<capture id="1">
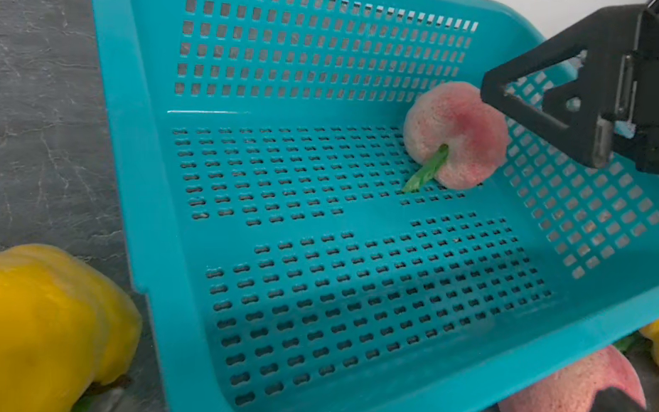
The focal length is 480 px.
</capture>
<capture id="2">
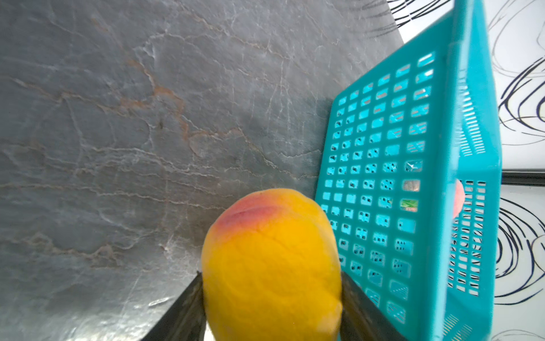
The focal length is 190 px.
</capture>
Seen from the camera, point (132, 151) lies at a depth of 10.0 cm.
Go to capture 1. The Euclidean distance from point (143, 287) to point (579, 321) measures 17.8 cm.
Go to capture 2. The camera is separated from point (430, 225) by 8.4 cm.
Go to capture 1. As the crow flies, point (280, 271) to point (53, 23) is 23.1 cm.
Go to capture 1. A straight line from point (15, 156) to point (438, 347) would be 26.3 cm long.
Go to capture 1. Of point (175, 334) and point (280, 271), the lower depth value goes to point (175, 334).
